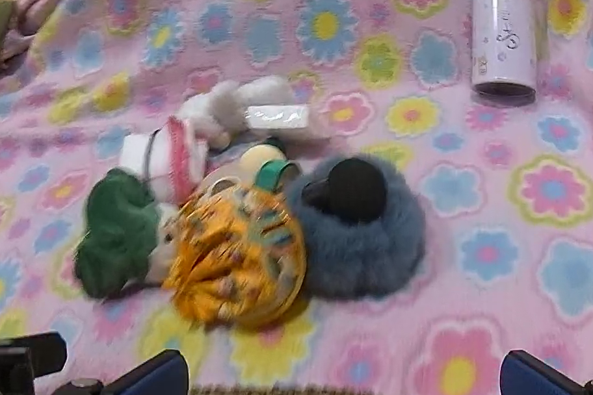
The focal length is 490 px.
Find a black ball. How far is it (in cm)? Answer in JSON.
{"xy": [352, 190], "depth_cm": 27.7}
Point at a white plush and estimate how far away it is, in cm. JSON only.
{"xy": [219, 112], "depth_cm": 42.1}
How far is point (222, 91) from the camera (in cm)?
40.7
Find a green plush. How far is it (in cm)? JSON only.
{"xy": [115, 233], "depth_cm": 29.0}
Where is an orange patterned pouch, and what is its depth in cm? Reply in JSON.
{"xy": [238, 256], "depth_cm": 25.8}
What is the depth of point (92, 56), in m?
0.518
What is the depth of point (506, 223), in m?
0.324
